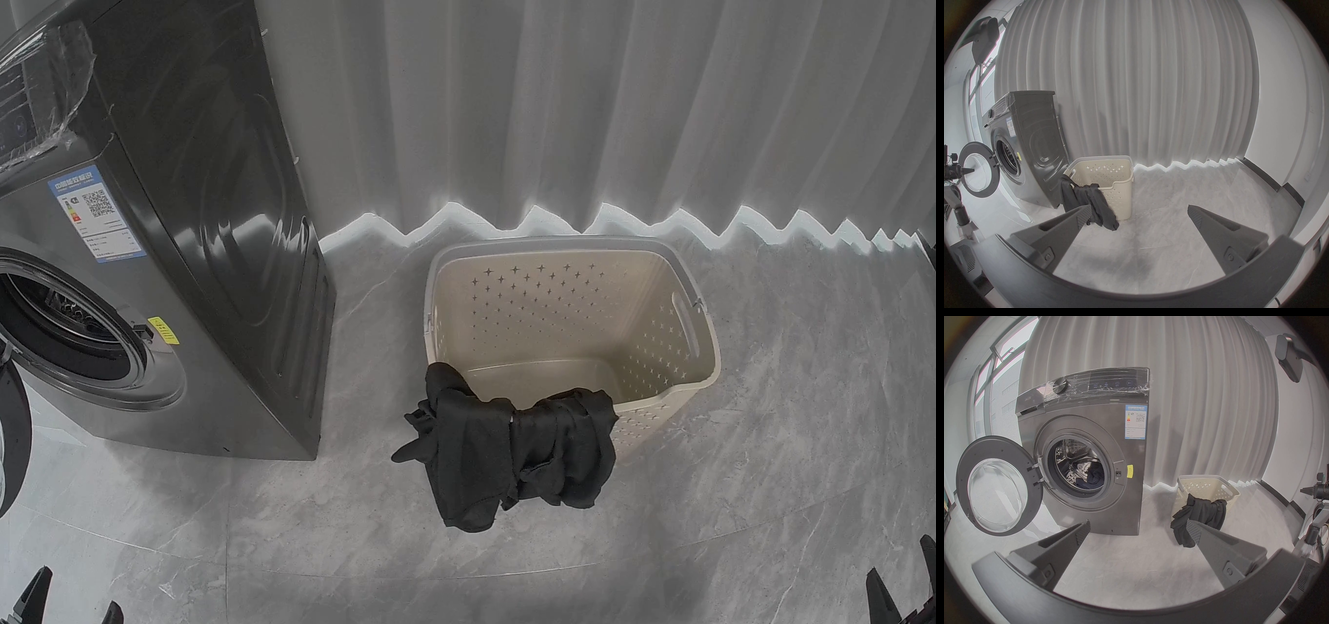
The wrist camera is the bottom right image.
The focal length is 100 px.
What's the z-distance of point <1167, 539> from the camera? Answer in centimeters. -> 58.3 centimeters
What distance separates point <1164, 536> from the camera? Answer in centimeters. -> 60.8 centimeters
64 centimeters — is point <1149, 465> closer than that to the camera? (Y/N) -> N
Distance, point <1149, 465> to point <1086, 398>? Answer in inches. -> 31.8 inches
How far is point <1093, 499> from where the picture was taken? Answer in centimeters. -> 46.3 centimeters
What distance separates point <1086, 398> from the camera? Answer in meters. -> 0.270 meters
